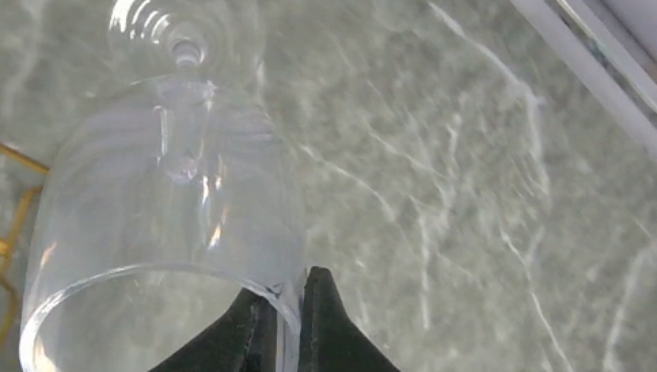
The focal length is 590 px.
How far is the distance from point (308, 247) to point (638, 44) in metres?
0.270

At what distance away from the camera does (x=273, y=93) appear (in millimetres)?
423

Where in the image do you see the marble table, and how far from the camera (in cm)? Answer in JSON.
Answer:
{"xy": [437, 151], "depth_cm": 41.4}

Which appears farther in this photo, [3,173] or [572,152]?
[3,173]

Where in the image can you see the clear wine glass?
[166, 205]

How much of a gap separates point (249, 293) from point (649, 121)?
0.375 meters

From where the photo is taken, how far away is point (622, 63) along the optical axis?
405mm

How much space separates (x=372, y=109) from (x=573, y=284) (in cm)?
18.6

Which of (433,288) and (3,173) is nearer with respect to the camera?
(433,288)

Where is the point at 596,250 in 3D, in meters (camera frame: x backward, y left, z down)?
(-0.408, -0.185, 0.045)

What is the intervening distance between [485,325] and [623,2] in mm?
237

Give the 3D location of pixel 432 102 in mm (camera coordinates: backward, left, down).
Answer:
(-411, -72, -58)

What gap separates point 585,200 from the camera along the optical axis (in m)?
0.406

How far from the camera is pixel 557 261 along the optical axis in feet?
1.350

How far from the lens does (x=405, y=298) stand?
0.425m

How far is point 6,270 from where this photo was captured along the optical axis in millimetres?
458

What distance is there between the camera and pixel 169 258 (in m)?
0.126

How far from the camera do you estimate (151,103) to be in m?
0.152
